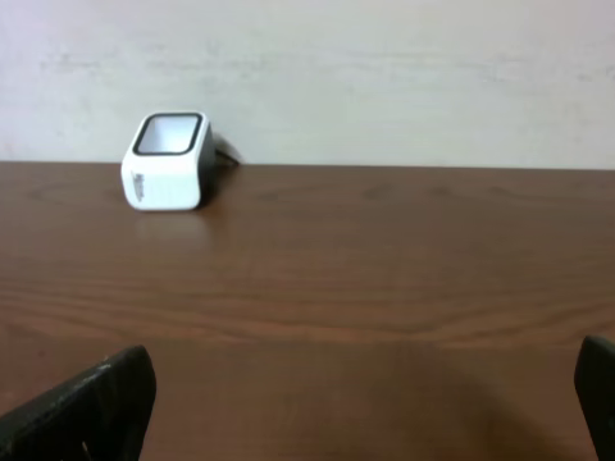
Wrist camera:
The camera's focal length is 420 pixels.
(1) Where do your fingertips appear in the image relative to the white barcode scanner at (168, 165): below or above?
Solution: below
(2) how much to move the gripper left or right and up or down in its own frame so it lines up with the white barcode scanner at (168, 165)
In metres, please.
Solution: 0.214 left, 0.058 down
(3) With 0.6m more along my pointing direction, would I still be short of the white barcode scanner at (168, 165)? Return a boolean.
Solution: false
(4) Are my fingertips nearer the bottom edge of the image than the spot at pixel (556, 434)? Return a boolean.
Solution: false
